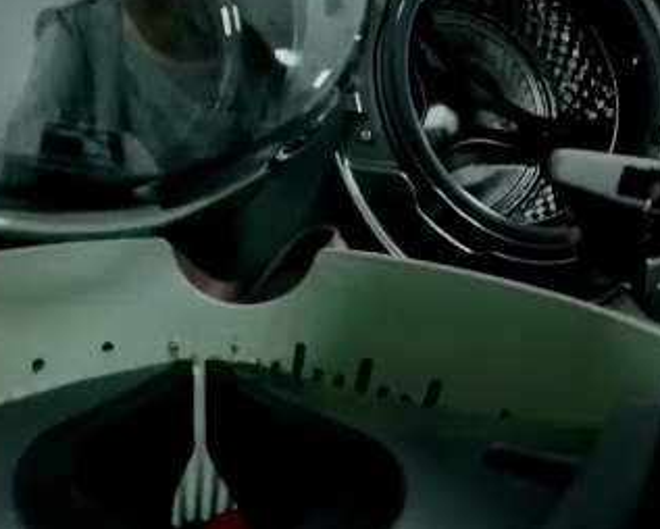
<question>Need the closer of the surface at 292,350 and the surface at 407,119 to the camera.</question>
<answer>surface at 292,350</answer>
<question>The surface at 292,350 to the surface at 461,119, how far, in inches?</question>
<answer>29.3</answer>
<question>Range to the surface at 467,165, in inches?</question>
<answer>29.3</answer>
<question>Of the surface at 425,207 and the surface at 461,119, is the latter farther from the camera?</question>
<answer>Yes</answer>
<question>What's the length of the vector from the surface at 425,207 to the surface at 467,165, in inches?</question>
<answer>18.4</answer>
<question>the surface at 444,109 vs the surface at 375,180, which is further away</question>
<answer>surface at 444,109</answer>
<question>dist the surface at 407,119 to the surface at 375,180, in inches?</question>
<answer>2.9</answer>
